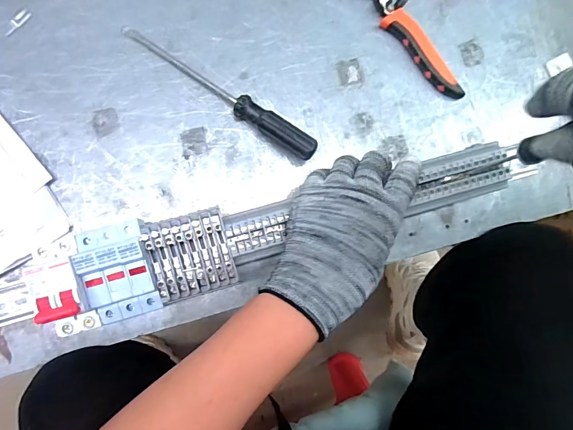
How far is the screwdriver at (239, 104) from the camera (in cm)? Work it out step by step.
Edge pixels: (123, 29), (313, 153)
Actual size across the view ~ 20.4 cm
Apparent size = sqrt((313 - 123)**2 + (153 - 29)**2) = 227 px
Focal length ~ 380 px
Depth = focal length * actual size / apparent size = 380 * 20.4 / 227 = 34.1 cm
